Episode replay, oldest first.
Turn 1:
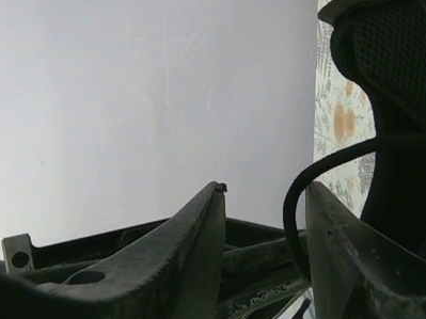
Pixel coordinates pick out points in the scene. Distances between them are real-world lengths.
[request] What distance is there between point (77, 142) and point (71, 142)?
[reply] 0.4in
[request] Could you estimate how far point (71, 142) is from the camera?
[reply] 29.3in
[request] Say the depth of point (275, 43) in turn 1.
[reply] 27.7in
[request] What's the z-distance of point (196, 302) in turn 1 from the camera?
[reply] 3.7in
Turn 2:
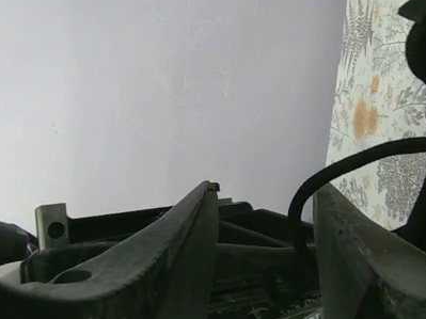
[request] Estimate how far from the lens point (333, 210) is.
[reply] 4.3in
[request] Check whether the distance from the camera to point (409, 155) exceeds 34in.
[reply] no
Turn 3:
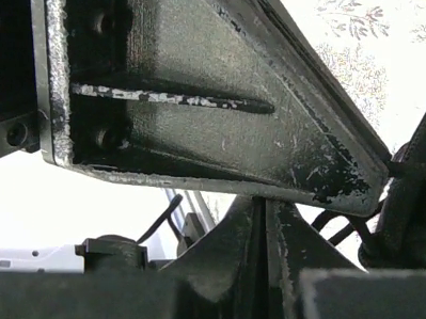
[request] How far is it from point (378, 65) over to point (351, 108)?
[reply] 8.0in
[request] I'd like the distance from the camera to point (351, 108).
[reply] 4.5in
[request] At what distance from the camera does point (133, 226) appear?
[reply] 33.7in
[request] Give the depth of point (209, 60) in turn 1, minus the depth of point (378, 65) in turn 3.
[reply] 16.3in
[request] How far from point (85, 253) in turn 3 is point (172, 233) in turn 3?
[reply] 7.7in
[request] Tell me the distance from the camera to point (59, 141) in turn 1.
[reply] 29.2in
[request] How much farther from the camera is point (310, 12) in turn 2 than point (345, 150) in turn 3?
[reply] 22.7in
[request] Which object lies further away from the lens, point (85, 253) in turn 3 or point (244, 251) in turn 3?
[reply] point (85, 253) in turn 3
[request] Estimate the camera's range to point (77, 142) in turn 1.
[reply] 29.3in
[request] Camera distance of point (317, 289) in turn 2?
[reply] 6.2in
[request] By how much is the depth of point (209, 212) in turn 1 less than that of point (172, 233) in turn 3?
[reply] 20.9in
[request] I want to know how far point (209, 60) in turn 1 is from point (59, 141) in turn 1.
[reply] 10.3in
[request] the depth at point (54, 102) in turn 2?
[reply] 28.8in
